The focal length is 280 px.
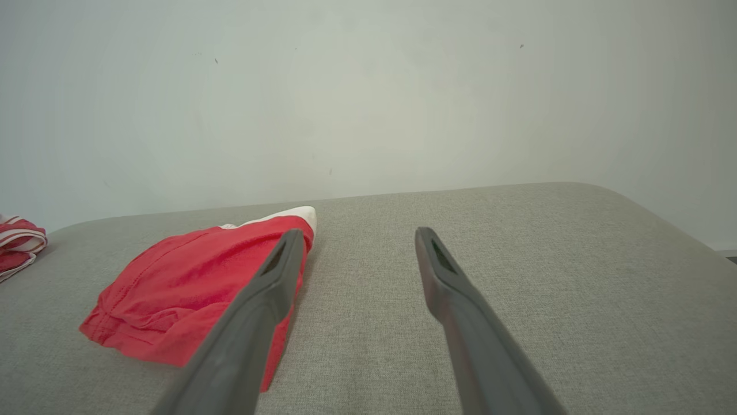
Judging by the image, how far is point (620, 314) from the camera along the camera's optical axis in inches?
8.50

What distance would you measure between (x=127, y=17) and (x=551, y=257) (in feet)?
2.700

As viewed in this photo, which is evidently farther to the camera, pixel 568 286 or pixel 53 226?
pixel 53 226

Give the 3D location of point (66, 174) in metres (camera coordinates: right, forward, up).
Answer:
(-0.780, 0.695, 0.138)

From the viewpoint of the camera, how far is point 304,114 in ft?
1.890

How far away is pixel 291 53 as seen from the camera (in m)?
0.526

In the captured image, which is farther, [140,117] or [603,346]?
[140,117]

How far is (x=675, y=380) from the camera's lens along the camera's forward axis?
17.0cm

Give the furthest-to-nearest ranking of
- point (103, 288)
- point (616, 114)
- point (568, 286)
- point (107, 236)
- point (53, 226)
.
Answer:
point (53, 226) → point (616, 114) → point (107, 236) → point (103, 288) → point (568, 286)

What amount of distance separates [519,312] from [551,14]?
1.717 ft

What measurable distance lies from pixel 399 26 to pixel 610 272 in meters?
0.492

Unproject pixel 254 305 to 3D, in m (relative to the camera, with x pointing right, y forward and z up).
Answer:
(-0.031, 0.076, -0.021)

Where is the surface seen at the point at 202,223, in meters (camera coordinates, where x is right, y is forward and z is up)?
(-0.260, 0.440, 0.008)

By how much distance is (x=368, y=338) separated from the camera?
223 millimetres

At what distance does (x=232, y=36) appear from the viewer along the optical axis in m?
0.522

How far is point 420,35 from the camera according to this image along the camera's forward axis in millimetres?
495

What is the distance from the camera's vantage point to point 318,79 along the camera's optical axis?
21.38 inches

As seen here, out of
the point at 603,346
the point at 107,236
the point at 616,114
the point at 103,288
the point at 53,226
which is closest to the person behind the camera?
the point at 603,346

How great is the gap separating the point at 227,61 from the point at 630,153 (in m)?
0.815

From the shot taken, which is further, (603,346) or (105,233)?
(105,233)

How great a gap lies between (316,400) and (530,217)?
0.317 m

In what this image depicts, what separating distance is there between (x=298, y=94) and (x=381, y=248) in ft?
1.327

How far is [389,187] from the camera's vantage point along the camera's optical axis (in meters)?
0.629
